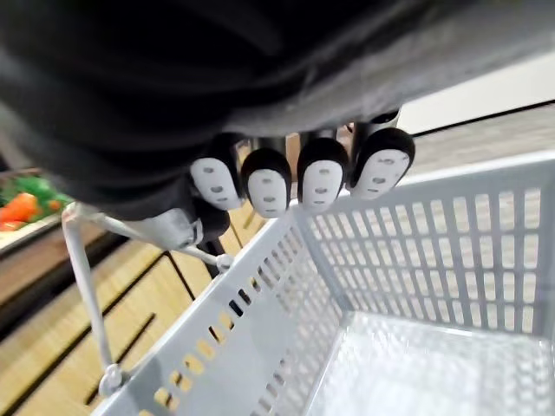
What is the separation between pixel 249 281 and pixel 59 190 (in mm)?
201

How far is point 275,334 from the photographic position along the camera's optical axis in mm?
270

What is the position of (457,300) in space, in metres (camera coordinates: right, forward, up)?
(0.189, 0.264, -0.083)

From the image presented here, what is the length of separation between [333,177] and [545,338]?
12.24 inches

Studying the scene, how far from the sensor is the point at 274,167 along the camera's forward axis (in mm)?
85

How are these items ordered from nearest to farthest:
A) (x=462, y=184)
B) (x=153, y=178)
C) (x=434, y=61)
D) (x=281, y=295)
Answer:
(x=434, y=61)
(x=153, y=178)
(x=462, y=184)
(x=281, y=295)

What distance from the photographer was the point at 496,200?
7.56 inches

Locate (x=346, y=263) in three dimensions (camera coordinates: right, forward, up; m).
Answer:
(0.091, 0.315, -0.054)

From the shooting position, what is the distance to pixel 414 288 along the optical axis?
0.278 meters

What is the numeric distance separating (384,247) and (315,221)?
0.259ft

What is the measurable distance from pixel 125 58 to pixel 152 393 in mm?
212

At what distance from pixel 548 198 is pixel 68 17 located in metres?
0.273

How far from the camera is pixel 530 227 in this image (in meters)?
0.192

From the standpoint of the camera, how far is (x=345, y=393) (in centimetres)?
28.1

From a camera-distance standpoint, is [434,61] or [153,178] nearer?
[434,61]

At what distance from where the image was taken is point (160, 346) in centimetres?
18.8

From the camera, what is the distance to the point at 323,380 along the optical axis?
0.974 feet

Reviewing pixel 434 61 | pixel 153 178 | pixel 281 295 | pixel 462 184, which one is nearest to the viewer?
pixel 434 61

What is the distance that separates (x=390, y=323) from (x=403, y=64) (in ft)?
1.079

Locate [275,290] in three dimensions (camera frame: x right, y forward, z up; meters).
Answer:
(0.005, 0.280, -0.078)

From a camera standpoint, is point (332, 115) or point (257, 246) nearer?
point (332, 115)

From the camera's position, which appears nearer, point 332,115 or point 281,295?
point 332,115

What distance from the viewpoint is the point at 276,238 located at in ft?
0.962
